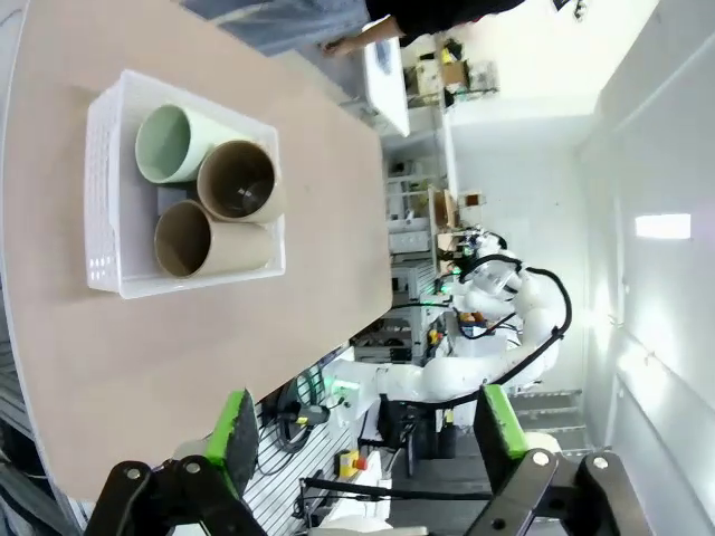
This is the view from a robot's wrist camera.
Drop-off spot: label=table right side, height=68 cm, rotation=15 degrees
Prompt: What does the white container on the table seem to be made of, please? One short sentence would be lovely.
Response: It seems to be made of plastic.

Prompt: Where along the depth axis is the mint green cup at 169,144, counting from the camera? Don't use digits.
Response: Forty-two centimetres

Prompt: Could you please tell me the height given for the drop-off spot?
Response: The height is 68 cm.

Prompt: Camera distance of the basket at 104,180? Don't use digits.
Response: Thirty-two centimetres

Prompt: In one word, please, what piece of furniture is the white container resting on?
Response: Table

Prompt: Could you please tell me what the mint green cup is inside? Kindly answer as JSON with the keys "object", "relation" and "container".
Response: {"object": "mint green cup", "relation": "in", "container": "white basket"}

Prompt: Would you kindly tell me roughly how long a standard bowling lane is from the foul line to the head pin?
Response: It is 60 feet, or about 18.3 metres, long.

